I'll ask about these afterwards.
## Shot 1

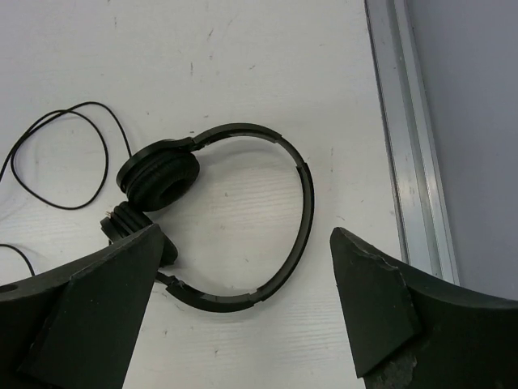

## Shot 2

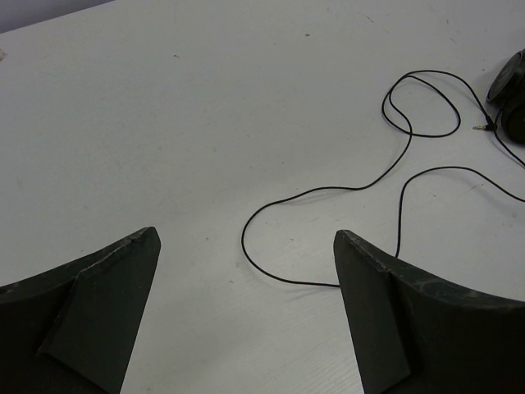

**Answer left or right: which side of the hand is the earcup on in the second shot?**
right

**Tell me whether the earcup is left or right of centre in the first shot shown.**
left

